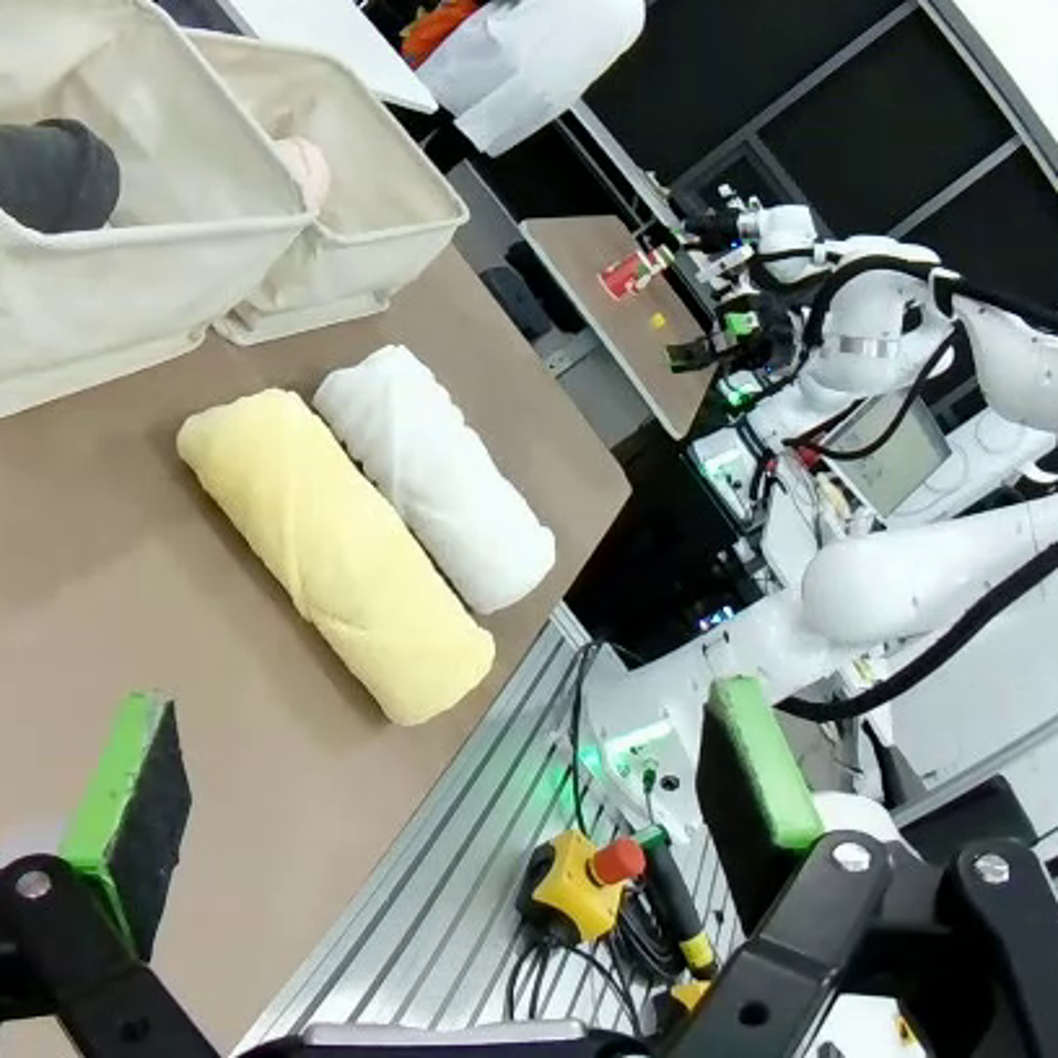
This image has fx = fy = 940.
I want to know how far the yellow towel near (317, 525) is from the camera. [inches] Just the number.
20.8
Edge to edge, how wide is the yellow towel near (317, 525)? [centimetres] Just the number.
7.8
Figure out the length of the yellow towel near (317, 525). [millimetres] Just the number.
214
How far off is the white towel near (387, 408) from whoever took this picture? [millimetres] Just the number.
666
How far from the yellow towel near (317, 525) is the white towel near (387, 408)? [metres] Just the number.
0.160
